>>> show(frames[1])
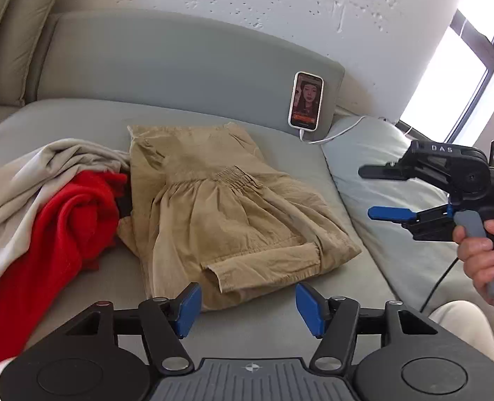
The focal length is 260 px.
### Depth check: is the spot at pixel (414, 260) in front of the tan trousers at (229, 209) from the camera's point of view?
Nope.

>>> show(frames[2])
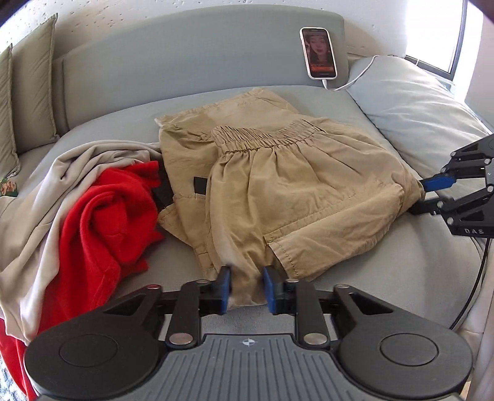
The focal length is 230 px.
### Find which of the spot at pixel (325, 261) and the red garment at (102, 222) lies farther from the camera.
spot at pixel (325, 261)

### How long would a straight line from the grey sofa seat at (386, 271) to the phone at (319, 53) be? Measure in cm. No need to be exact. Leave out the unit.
57

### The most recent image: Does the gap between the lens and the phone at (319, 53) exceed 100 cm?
Nope.

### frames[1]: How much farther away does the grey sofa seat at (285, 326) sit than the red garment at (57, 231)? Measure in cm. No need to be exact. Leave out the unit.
8

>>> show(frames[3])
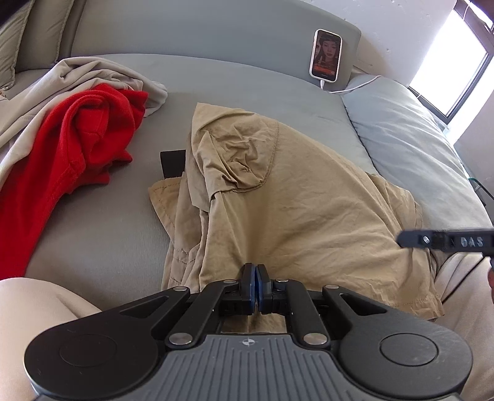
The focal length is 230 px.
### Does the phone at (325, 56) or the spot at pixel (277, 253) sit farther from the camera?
phone at (325, 56)

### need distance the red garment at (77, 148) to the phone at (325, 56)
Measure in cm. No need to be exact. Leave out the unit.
64

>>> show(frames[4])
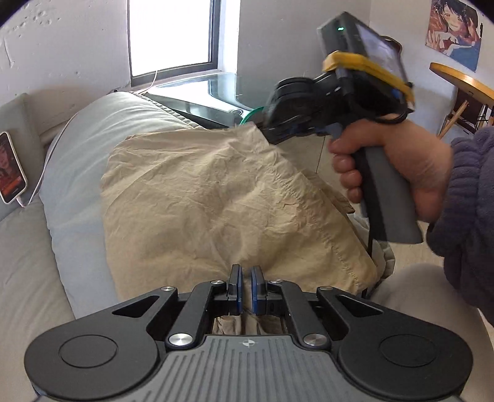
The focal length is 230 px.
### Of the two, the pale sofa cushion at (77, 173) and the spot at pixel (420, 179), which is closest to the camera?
spot at pixel (420, 179)

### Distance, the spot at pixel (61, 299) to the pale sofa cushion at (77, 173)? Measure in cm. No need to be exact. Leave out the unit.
18

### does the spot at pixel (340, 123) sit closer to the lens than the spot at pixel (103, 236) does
Yep.

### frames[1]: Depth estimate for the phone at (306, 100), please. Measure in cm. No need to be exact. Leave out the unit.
66

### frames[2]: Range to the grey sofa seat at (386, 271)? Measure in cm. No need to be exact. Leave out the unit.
18

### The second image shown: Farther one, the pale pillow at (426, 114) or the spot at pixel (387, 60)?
spot at pixel (387, 60)

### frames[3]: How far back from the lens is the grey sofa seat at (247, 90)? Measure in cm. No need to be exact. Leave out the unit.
41

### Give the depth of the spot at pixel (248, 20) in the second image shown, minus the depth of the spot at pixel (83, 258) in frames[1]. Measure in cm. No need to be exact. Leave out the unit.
26

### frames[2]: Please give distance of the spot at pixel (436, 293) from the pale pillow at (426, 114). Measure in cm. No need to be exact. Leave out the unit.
36

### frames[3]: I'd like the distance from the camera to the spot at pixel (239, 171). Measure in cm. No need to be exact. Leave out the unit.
17

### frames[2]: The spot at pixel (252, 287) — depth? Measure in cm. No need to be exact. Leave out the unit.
14

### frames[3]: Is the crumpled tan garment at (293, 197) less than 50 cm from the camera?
Yep.

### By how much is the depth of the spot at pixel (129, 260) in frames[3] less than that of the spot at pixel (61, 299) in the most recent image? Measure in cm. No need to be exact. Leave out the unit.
5

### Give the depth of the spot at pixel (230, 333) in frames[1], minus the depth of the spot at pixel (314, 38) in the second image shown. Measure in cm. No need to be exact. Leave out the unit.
-25

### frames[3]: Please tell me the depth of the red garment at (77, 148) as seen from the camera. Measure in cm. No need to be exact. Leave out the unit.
13

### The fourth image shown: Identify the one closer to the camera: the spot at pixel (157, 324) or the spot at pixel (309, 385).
spot at pixel (309, 385)

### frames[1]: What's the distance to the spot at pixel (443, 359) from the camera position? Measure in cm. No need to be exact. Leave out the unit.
5

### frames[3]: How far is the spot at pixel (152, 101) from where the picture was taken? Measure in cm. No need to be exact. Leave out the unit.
28

